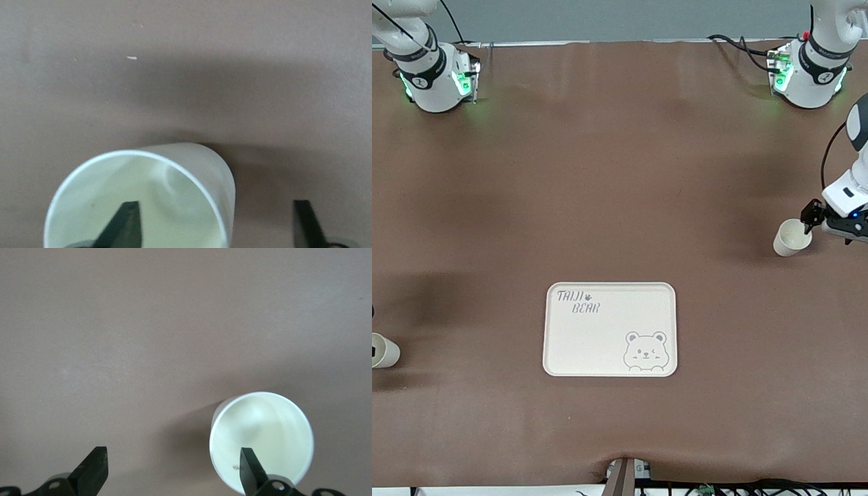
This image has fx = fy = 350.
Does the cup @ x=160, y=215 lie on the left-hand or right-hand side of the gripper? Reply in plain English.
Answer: To line up with the cup @ x=160, y=215, the gripper must shift left.
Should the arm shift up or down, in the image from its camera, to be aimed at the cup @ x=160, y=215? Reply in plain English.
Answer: To aim directly at the cup @ x=160, y=215, the end effector must shift, in its own camera frame, down.
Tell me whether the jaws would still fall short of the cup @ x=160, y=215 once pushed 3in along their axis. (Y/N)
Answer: N
